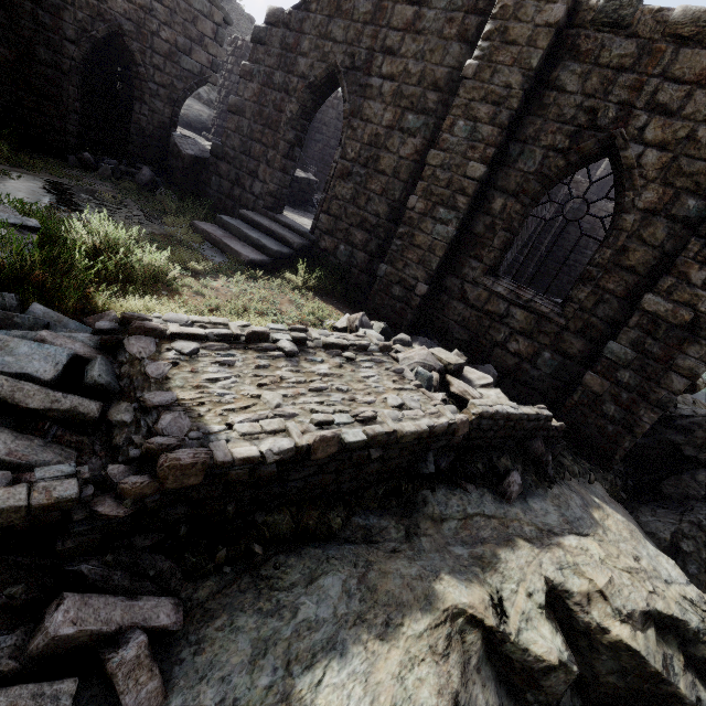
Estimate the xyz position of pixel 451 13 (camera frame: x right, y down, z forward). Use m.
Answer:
(2.07, -7.13, 7.42)

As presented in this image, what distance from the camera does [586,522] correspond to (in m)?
5.13

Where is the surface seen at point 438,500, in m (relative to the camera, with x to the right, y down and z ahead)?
(1.05, 1.81, 4.34)

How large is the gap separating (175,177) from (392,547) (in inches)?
527

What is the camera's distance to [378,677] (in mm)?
2383

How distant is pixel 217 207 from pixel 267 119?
3257 mm

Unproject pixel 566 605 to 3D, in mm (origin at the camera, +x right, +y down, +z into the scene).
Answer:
(2340, 2763, 3869)

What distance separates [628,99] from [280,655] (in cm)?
915

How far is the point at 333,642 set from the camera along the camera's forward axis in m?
2.49

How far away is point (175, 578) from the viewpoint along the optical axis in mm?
2490

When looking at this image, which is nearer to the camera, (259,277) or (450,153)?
(450,153)

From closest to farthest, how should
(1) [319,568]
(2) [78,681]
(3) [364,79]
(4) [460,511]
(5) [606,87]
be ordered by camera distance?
(2) [78,681] < (1) [319,568] < (4) [460,511] < (5) [606,87] < (3) [364,79]

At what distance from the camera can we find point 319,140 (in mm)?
20984

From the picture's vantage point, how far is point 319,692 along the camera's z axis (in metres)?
2.21

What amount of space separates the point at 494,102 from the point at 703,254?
457 cm

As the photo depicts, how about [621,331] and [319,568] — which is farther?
[621,331]

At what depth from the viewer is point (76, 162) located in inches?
428

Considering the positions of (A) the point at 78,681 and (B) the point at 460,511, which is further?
(B) the point at 460,511

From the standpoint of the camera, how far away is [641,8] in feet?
19.4

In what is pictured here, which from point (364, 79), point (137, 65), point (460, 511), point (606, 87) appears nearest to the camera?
point (460, 511)

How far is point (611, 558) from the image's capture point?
461cm

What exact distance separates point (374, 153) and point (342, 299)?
3.68 metres

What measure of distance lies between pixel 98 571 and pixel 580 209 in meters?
28.5
